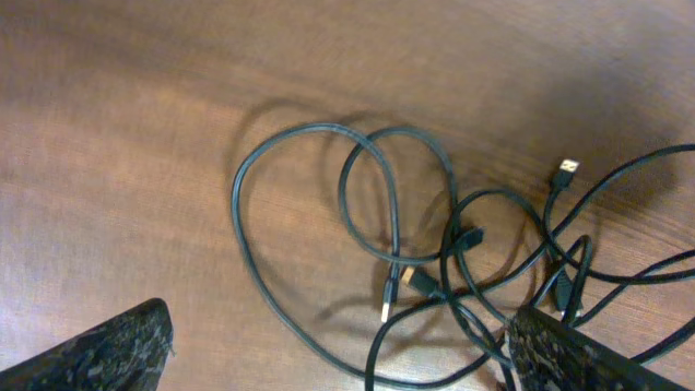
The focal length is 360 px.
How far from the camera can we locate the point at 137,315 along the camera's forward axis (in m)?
0.080

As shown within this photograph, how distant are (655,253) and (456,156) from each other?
243 millimetres

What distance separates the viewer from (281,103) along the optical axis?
27.2cm

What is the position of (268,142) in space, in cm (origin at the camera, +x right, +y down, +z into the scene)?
(-5.7, -3.8, 25.7)

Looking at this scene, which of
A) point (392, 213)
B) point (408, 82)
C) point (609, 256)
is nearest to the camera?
point (392, 213)

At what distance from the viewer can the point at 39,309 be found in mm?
214

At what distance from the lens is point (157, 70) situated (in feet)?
0.822

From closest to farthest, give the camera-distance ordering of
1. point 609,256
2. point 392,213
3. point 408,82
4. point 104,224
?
1. point 104,224
2. point 392,213
3. point 408,82
4. point 609,256

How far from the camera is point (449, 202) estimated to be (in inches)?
11.82

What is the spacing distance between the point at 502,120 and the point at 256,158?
0.736ft

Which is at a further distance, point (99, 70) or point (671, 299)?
point (671, 299)

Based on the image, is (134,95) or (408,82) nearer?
(134,95)

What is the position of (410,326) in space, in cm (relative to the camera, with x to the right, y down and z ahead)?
(4.9, 10.2, 27.7)

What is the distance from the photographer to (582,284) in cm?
28.8

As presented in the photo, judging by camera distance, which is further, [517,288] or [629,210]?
[629,210]

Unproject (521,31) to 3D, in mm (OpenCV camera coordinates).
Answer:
(173, -163, 349)

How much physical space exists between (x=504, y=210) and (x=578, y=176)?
0.097 metres

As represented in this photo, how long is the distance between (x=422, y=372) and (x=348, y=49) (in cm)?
26.6

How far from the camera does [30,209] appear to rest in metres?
0.219

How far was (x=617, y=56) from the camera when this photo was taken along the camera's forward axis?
38.2 cm

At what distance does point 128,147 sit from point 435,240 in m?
0.237

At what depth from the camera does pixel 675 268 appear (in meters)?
0.362

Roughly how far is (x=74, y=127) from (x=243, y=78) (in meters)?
0.115
